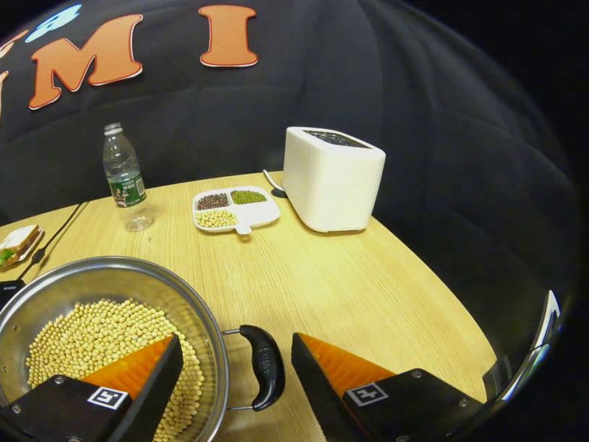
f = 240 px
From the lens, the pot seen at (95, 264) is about 17 cm away.
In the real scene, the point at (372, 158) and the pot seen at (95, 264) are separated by 37 cm, point to point.
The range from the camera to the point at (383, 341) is 20 cm.
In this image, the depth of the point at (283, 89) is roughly 55 cm.
